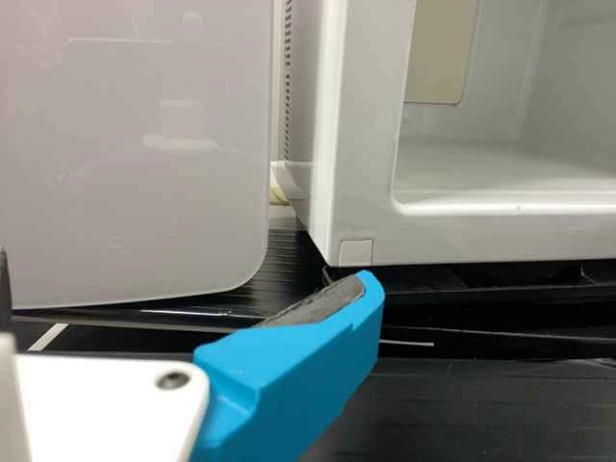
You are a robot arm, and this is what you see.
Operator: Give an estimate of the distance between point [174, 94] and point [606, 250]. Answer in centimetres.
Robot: 27.5 cm
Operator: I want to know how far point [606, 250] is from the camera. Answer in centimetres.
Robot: 27.1 cm
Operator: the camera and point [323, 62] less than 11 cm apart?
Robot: No
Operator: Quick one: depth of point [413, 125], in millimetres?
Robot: 531 mm
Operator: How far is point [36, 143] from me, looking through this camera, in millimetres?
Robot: 243 mm
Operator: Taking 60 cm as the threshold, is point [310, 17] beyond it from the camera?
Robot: No
